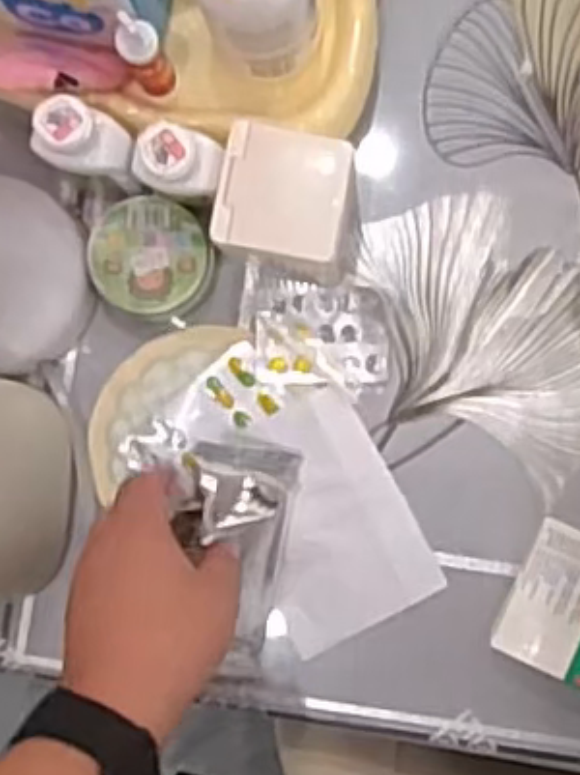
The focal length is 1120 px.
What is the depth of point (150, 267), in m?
0.641
